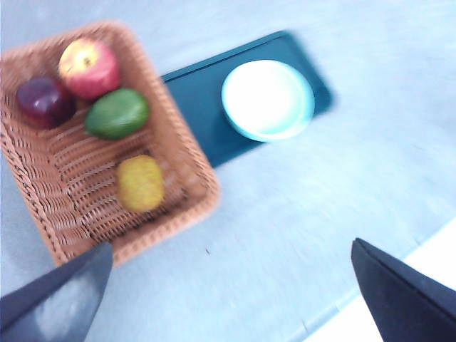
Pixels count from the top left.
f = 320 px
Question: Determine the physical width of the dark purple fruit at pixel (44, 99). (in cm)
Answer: 5.3 cm

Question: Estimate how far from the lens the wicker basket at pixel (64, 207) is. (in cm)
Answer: 39.1 cm

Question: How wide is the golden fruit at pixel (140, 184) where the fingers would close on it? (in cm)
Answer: 5.5 cm

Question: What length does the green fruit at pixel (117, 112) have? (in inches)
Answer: 3.3 in

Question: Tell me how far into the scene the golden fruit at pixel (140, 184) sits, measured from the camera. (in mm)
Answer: 385 mm

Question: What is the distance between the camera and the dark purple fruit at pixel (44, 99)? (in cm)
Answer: 38.4 cm

